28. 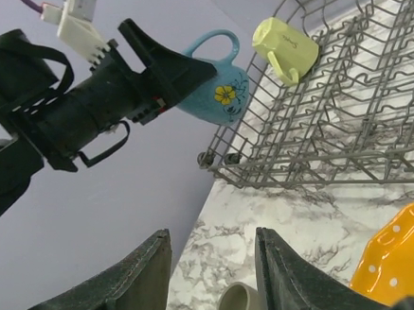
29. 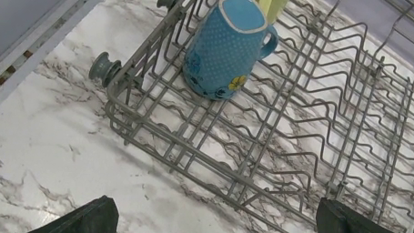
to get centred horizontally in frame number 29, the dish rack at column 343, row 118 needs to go left.
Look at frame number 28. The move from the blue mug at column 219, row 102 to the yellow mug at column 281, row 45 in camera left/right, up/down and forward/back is 0.110 m right, 0.157 m up and 0.217 m forward.
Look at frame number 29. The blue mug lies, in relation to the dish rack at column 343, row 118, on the left side of it in the image.
